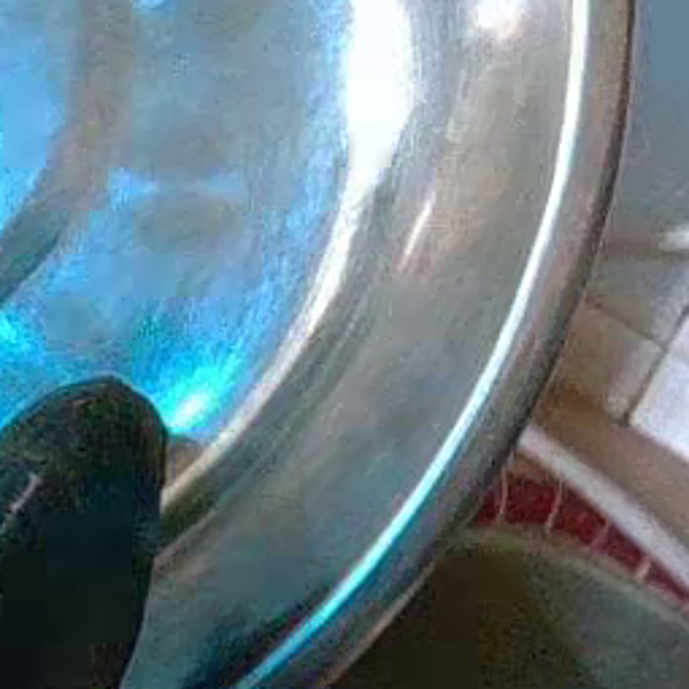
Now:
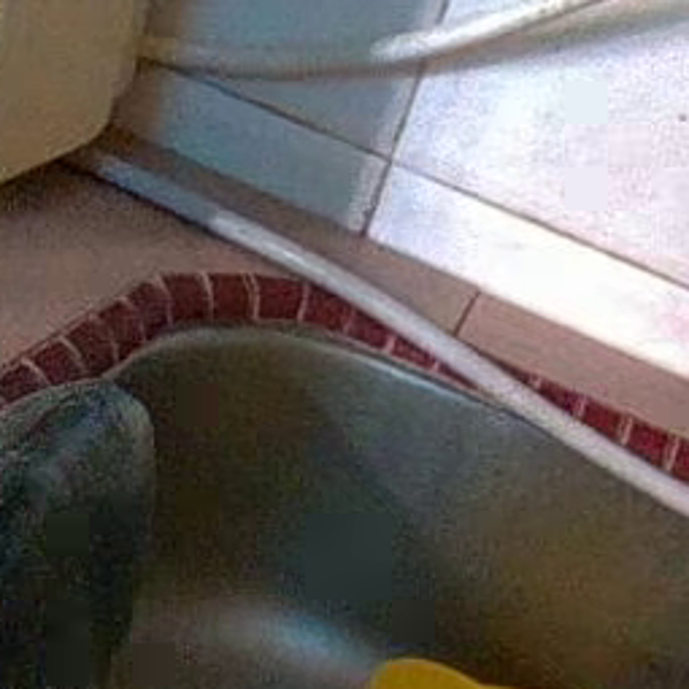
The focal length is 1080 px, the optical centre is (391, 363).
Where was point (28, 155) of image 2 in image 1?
hidden
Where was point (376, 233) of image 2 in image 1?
[640, 424]
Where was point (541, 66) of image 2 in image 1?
out of view
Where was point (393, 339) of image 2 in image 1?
[647, 564]
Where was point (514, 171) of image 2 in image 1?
out of view
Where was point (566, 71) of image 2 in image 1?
out of view
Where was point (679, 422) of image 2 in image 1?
out of view
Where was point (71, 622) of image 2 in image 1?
on the gripper
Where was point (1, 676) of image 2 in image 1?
on the gripper
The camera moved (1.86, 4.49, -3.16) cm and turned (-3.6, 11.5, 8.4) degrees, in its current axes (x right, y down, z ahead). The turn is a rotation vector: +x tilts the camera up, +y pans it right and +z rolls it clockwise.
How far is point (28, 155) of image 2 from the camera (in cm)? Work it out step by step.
In image 1: hidden, so can't triangulate
Depth ≈ 35.4 cm
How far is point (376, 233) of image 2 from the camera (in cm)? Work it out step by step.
In image 1: (640, 424)
Lens distortion: small
Corrected for the turn = (640, 424) rotated by (3.6, -11.5, -8.4) degrees = (421, 335)
Shift in y = 335 - 233 = 102 px
Pixels from centre = 335 - 363 = -28 px
Depth = (focal length × move down - pixels from centre × move ahead) / shift = (1080 × 4.49 - (-28) × (-3.16)) / 102 = (4849.2 - 88.48) / 102 = 4760.72 / 102 = 46.7 cm
